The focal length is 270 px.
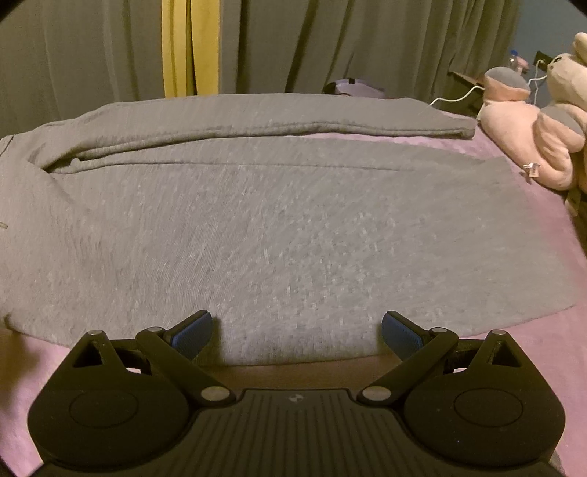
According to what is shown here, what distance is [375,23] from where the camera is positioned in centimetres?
86.5

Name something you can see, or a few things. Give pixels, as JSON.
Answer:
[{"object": "pink plush", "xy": [531, 146]}]

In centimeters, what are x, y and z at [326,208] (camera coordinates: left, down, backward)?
(-2.7, -2.5, -22.4)

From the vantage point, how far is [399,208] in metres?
0.234

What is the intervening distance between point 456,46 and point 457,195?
49.49 inches

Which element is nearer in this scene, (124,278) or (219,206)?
(124,278)

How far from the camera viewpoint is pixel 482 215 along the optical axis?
0.245 m

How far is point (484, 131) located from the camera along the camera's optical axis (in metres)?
0.435

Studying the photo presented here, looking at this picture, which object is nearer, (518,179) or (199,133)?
(199,133)

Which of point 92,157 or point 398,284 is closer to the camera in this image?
point 398,284

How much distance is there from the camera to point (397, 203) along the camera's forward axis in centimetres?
23.8

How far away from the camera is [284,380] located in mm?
137

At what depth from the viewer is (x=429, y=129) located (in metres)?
0.340

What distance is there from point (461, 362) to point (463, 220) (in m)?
0.204

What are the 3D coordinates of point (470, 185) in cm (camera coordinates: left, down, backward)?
(-21.5, -6.7, -27.8)

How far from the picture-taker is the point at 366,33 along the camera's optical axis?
907 mm

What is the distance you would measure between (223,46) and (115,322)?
3.436 feet

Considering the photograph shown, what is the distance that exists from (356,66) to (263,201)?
1.133 meters
